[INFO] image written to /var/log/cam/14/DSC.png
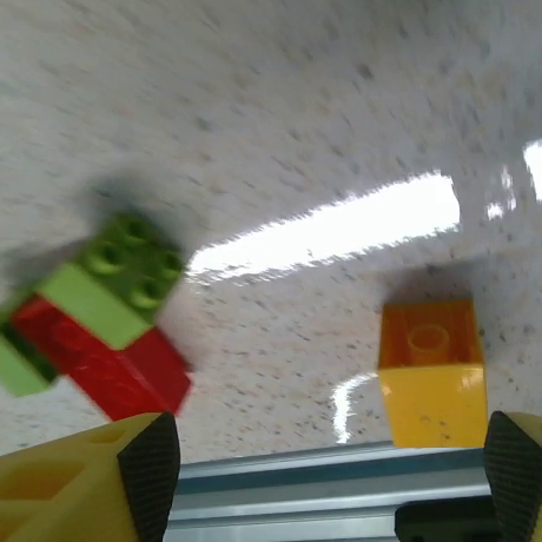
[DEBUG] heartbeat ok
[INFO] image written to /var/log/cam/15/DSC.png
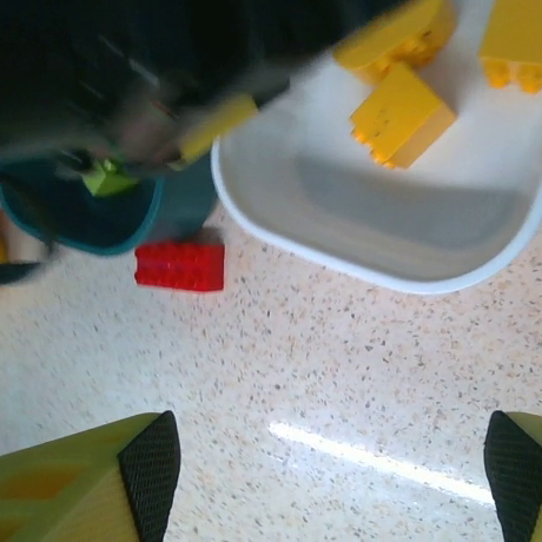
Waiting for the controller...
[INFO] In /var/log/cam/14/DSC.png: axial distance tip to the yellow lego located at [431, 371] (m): 0.041
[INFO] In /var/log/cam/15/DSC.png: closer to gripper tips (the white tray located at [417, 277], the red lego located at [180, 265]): white tray
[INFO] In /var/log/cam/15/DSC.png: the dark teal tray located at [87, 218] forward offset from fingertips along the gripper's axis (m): 0.263
